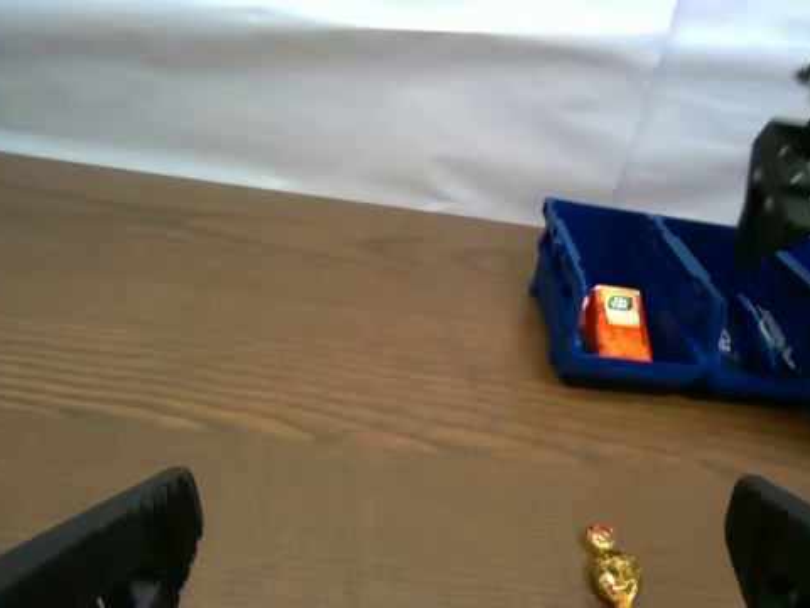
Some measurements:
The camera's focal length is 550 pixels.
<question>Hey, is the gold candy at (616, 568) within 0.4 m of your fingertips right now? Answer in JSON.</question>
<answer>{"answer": true}</answer>
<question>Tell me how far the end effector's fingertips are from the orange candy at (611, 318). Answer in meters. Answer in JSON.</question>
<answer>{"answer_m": 0.317}</answer>
